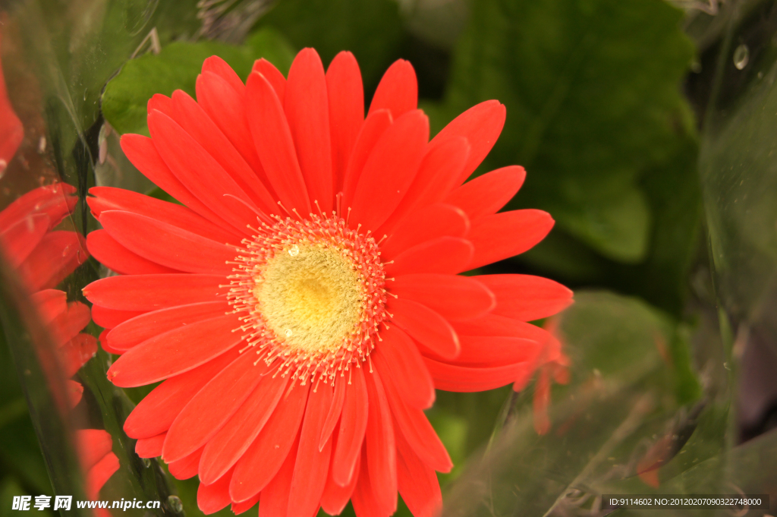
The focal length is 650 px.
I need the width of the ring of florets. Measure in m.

0.032

